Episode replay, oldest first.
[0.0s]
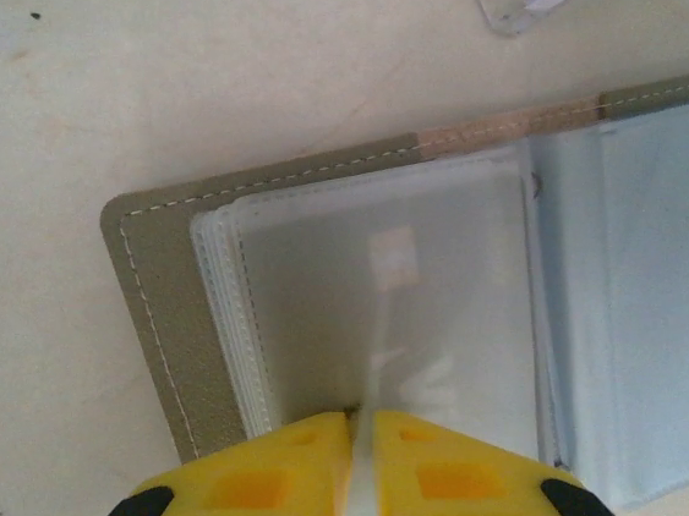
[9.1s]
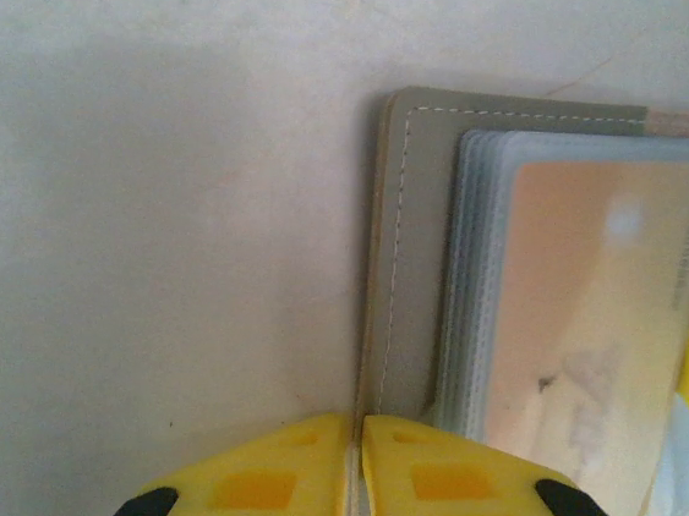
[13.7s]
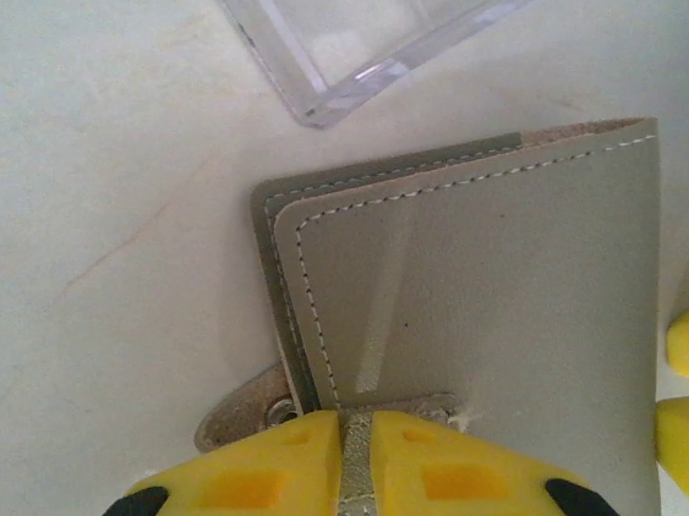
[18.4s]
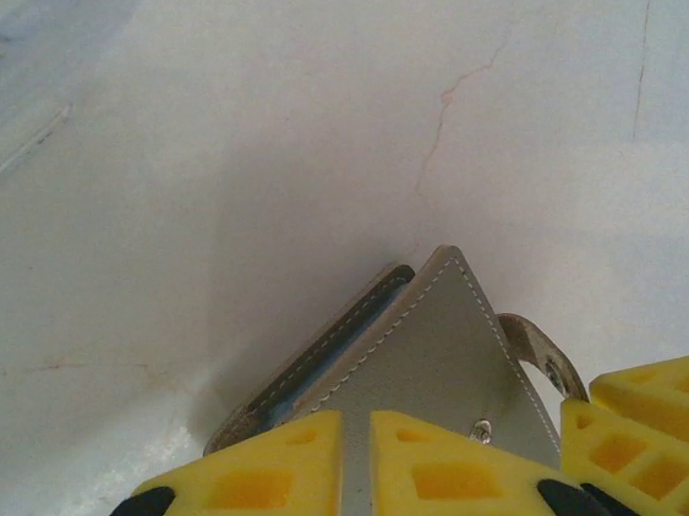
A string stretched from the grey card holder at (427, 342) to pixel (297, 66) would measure 8cm.
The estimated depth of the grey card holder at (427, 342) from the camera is 12cm.
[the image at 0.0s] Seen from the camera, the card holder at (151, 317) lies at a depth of 9cm.
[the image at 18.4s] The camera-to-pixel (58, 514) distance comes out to 10cm.
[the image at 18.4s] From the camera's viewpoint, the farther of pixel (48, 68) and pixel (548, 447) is pixel (548, 447).
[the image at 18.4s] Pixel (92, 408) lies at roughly 10cm from the camera.
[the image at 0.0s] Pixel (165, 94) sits 8cm from the camera.
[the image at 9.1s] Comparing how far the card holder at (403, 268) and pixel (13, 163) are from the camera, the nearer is pixel (13, 163).
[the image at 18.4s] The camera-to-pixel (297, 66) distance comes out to 12cm.
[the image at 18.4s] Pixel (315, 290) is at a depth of 13cm.
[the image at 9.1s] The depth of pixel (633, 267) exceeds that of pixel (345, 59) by 2cm.
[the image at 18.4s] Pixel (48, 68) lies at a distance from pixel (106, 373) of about 6cm.
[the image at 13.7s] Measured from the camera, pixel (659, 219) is 9cm away.
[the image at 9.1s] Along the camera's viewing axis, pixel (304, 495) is 6cm out.
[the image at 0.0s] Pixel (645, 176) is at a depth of 10cm.
